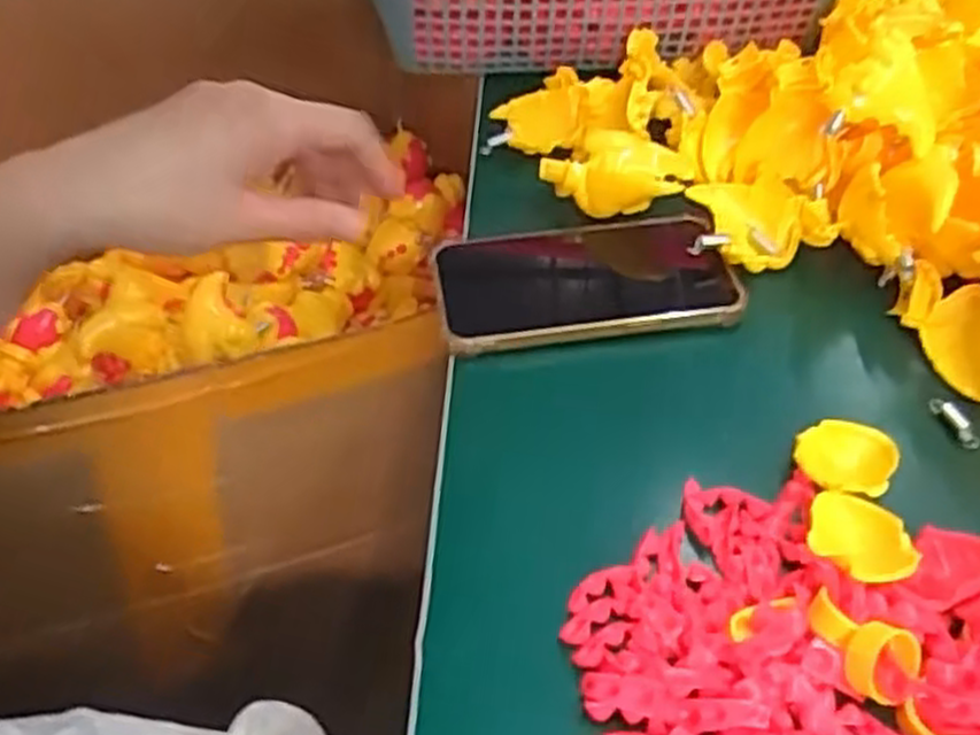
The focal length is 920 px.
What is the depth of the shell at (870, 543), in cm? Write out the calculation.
Endpoints: (810, 506), (917, 568)
Physical size ≈ 4.7 cm
Size in the image = √((917 − 810)² + (568 − 506)²) = 124 px
Distance = focal length × physical size ÷ size in the image = 920 × 4.7 ÷ 124 = 34.9 cm
